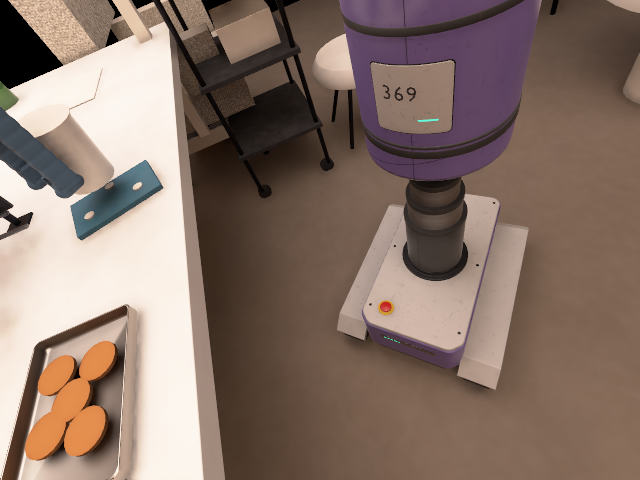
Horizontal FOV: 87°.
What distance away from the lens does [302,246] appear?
1.545 metres

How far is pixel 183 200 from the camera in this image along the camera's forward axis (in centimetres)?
64.6

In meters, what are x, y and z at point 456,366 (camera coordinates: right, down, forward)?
(0.438, 0.406, 1.086)

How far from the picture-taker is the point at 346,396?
1118 millimetres

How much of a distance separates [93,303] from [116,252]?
0.099 m

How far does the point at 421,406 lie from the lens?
1.045 m

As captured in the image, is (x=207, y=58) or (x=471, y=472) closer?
(x=471, y=472)

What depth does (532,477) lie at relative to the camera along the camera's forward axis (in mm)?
884

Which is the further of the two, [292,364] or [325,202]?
[325,202]

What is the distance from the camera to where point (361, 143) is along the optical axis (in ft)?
6.142

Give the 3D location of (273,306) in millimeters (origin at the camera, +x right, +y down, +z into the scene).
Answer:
(-192, 274, 1396)

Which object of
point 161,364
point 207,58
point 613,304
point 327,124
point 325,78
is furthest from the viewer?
point 327,124

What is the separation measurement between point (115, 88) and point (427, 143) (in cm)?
102.8

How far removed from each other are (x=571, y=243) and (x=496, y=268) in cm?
36.5

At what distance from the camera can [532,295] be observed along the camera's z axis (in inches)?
45.51

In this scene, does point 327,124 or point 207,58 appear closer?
point 207,58

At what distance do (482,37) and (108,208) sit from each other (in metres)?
0.695

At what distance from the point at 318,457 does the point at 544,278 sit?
3.152ft

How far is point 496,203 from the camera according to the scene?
112.8 cm

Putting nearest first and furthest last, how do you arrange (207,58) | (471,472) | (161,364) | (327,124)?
(161,364) < (471,472) < (207,58) < (327,124)

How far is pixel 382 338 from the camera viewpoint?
41.29 inches

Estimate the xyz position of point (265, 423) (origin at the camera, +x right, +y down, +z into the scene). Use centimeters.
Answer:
(-18.3, 61.5, 113.4)

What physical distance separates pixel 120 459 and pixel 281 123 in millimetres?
1514
